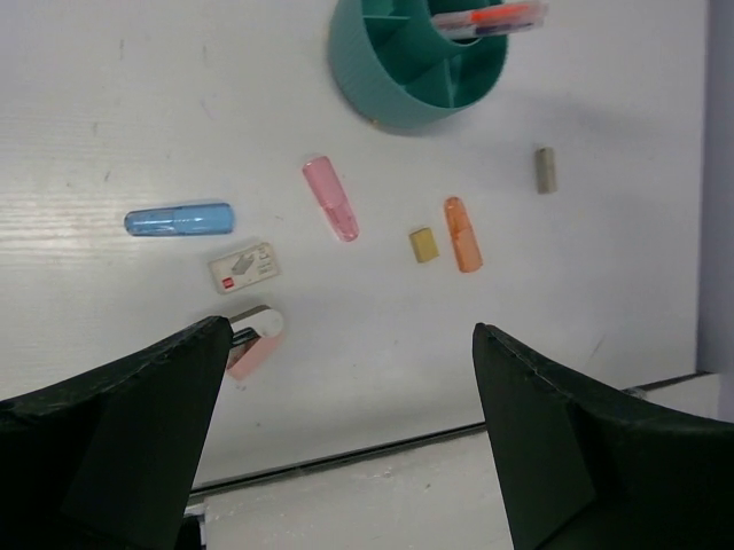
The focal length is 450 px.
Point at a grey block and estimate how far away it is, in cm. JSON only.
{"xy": [546, 170], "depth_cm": 53.9}
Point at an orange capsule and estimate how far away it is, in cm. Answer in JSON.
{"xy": [462, 233], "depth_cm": 50.0}
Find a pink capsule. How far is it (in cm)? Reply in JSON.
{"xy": [330, 198], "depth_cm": 43.2}
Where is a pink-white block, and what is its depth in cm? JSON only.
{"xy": [255, 344], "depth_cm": 39.4}
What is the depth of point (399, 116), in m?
0.409
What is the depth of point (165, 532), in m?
0.106
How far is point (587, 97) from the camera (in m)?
0.582
